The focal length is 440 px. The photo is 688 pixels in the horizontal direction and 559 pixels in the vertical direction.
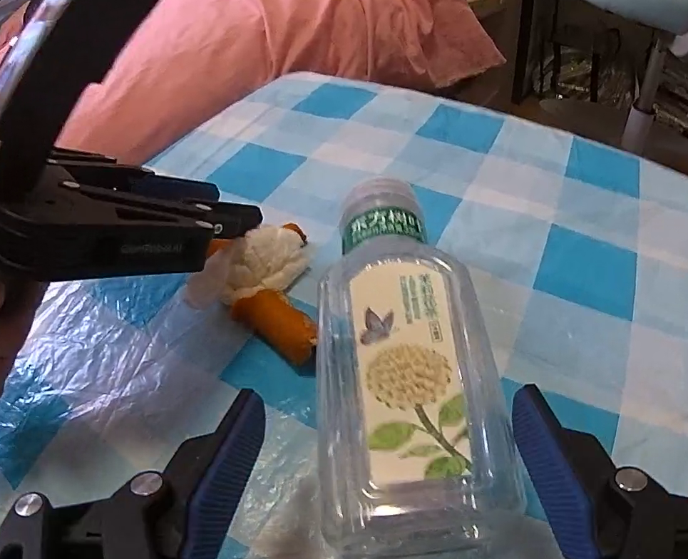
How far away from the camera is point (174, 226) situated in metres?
0.144

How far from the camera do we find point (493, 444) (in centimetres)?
10.5

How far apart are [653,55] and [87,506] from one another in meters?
0.879

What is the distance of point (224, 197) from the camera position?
27.9 centimetres

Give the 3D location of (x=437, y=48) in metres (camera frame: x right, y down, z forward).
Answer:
(0.137, -0.361, 0.605)

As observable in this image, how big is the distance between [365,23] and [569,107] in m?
0.581

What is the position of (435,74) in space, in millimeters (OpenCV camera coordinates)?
(135, -317, 616)

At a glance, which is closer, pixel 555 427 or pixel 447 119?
pixel 555 427

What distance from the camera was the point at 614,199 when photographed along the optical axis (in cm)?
24.5

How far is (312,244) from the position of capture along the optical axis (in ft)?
0.793

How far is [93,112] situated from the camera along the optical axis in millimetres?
317

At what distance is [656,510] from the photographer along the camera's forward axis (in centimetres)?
5.7

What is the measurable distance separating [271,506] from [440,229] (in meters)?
0.168

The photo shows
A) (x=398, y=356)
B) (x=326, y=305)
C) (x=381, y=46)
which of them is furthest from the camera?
(x=381, y=46)

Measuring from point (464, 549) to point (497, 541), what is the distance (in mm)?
12

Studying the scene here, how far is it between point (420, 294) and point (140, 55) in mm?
414

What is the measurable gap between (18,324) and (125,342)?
2.66 inches

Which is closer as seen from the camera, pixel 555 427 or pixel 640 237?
pixel 555 427

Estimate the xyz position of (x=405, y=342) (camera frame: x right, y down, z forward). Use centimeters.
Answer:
(1.8, 1.9, 12.8)

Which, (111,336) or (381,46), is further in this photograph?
(381,46)

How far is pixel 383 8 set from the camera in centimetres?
52.2

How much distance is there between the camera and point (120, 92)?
33.5 cm

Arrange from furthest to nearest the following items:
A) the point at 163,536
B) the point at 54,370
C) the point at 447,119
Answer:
the point at 447,119 > the point at 54,370 > the point at 163,536
